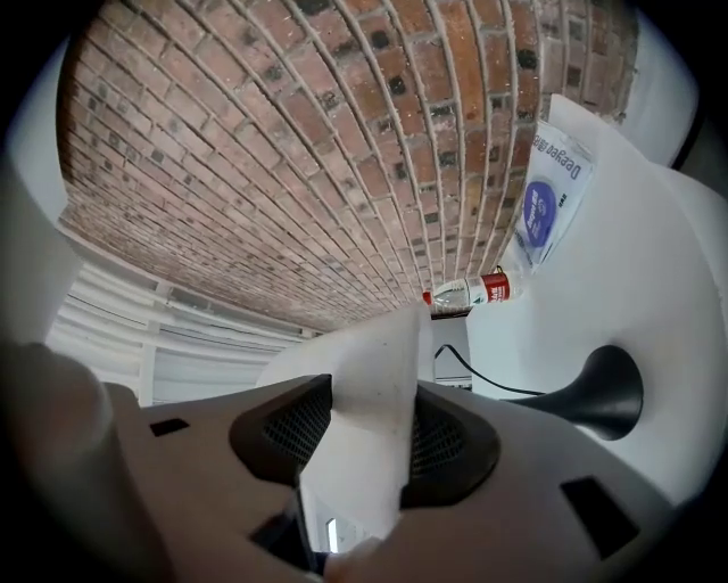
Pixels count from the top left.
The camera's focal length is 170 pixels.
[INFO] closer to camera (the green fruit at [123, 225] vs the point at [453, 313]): Green fruit not visible
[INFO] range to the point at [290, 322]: 185.1 cm
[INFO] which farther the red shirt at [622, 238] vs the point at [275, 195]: Not visible
